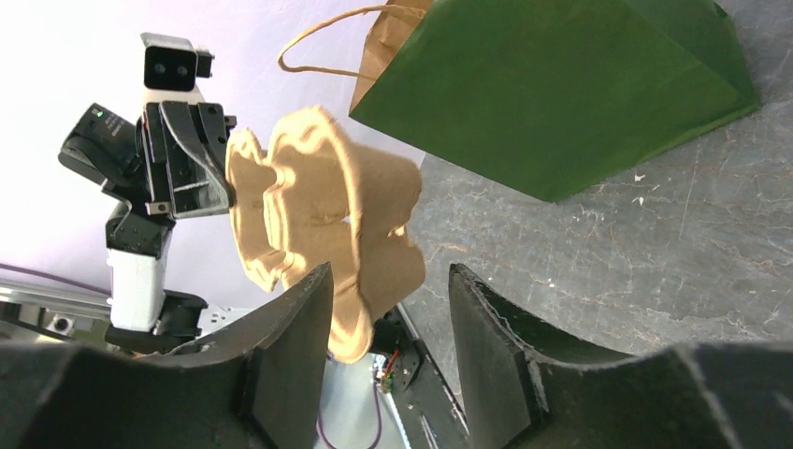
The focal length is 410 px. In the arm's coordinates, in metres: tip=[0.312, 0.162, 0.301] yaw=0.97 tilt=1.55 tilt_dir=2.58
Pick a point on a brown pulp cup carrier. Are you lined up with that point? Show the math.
Brown pulp cup carrier: pixel (321, 181)
Where the gripper would land if lowered straight down: (390, 271)
Offset right in the image ~ -0.039 m
Offset up in the image ~ 0.067 m
Image right, in the arm's axes = (cos(yaw), sin(yaw)) = (cos(0.97), sin(0.97)) = (0.565, 0.825)
Image up, in the arm's axes = (-sin(yaw), cos(yaw)) = (-0.825, 0.565)
Move = offset right * image right + offset up * image up = -0.039 * (0.565, 0.825) + 0.067 * (-0.825, 0.565) = (-0.077, 0.006) m
Goal = tip + move = (0.312, 0.162) + (-0.077, 0.006) = (0.235, 0.168) m
Length of the move = sqrt((-0.077)**2 + 0.006**2) = 0.077 m
Lined up (within 0.02 m)? 0.077 >= 0.02, so no
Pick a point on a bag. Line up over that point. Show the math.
Bag: pixel (543, 91)
Where the gripper would land if lowered straight down: (390, 271)
Offset right in the image ~ 0.008 m
Offset up in the image ~ 0.203 m
Image right, in the arm's axes = (cos(yaw), sin(yaw)) = (cos(0.97), sin(0.97)) = (0.565, 0.825)
Image up, in the arm's axes = (-sin(yaw), cos(yaw)) = (-0.825, 0.565)
Move = offset right * image right + offset up * image up = 0.008 * (0.565, 0.825) + 0.203 * (-0.825, 0.565) = (-0.163, 0.121) m
Goal = tip + move = (0.312, 0.162) + (-0.163, 0.121) = (0.149, 0.283) m
Length of the move = sqrt((-0.163)**2 + 0.121**2) = 0.203 m
Lined up before the move (within 0.02 m)? 0.203 >= 0.02, so no
